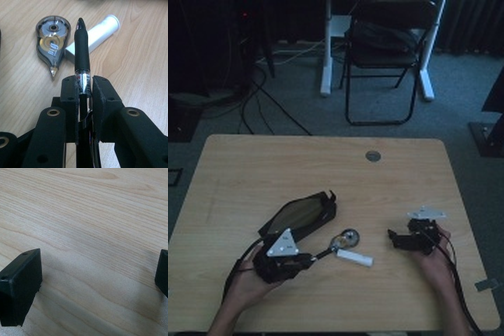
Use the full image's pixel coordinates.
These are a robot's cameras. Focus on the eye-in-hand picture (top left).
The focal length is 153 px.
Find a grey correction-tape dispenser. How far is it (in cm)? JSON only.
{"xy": [51, 40], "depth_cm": 19.9}
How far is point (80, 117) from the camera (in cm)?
9.5
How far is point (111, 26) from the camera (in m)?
0.21
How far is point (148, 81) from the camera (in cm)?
19.1
